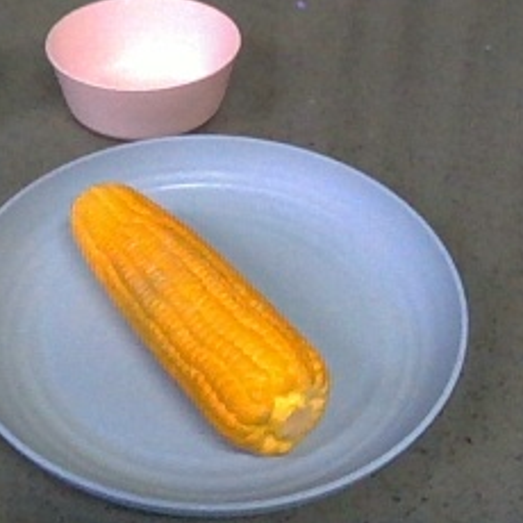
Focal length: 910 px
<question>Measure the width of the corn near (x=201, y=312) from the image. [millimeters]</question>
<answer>roughly 49 millimeters</answer>
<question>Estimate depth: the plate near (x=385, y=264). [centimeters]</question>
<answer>Around 43.9 centimeters.</answer>
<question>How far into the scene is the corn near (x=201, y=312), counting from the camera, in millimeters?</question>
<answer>Estimated at 365 millimeters.</answer>
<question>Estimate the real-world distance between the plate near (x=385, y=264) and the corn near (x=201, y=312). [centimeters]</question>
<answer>Roughly 11.8 centimeters.</answer>
